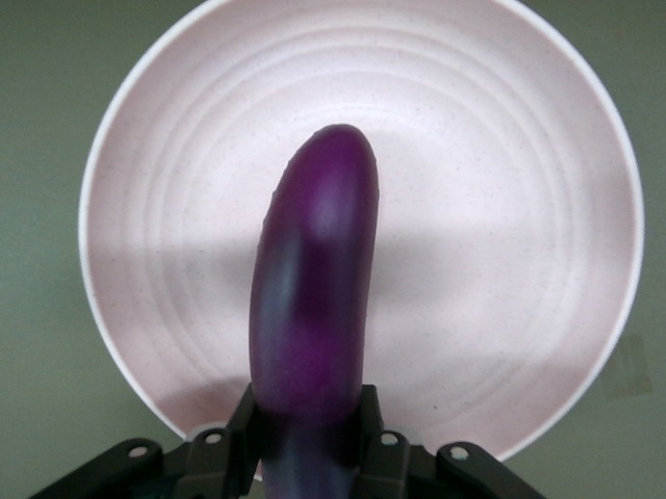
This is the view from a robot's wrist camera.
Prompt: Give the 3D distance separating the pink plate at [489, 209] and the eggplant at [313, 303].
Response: 10.0 cm.

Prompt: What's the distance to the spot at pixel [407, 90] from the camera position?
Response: 17.4 cm.

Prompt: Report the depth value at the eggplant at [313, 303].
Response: 11.9 cm.

